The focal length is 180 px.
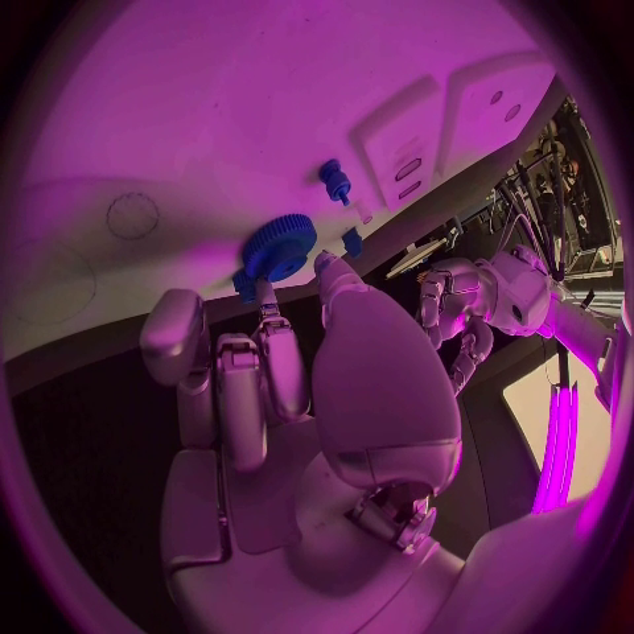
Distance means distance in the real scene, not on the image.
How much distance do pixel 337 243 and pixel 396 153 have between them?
126 mm

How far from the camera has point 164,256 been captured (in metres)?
0.08

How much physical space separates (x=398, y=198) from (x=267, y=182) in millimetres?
129

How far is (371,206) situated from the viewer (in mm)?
158

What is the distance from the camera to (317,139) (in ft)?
0.22

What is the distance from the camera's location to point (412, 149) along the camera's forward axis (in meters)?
0.09

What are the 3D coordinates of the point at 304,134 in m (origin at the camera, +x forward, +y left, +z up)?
(0.063, 0.003, 0.064)

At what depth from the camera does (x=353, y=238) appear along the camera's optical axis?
18.4 centimetres

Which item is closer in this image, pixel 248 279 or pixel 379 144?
pixel 379 144

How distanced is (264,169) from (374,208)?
129mm

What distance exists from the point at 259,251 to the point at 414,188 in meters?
0.15

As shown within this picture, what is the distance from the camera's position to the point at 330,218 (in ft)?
0.48

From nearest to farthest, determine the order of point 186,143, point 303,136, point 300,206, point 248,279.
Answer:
point 186,143, point 303,136, point 300,206, point 248,279

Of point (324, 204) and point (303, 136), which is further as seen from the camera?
point (324, 204)

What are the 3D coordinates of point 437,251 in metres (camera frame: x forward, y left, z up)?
(1.244, -1.064, 0.438)

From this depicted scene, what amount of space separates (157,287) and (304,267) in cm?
16.6

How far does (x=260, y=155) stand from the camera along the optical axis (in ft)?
0.21

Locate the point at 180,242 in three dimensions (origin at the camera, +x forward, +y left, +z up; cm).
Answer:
(7.7, 7.1, 3.2)

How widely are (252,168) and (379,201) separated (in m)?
0.13

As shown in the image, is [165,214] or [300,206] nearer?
[165,214]

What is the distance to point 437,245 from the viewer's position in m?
1.14

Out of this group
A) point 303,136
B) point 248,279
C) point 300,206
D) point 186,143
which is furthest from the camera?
point 248,279

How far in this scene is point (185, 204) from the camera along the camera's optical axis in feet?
0.20
